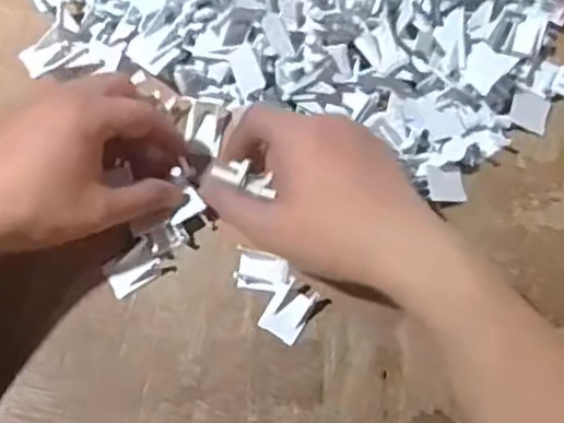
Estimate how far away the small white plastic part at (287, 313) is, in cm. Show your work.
Edge pixels: (308, 285), (272, 336)
Physical size ≈ 3.7 cm
Size in pixels = √((308 − 272)² + (336 − 285)²) = 62 px
Focal length ≈ 690 px
Distance = focal length × physical size / size in pixels = 690 × 3.7 / 62 = 41.2 cm
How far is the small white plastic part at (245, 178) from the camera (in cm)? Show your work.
Edge pixels: (211, 161), (276, 192)
Physical size ≈ 4.4 cm
Size in pixels = √((276 − 211)² + (192 − 161)²) = 72 px
Distance = focal length × physical size / size in pixels = 690 × 4.4 / 72 = 42.2 cm
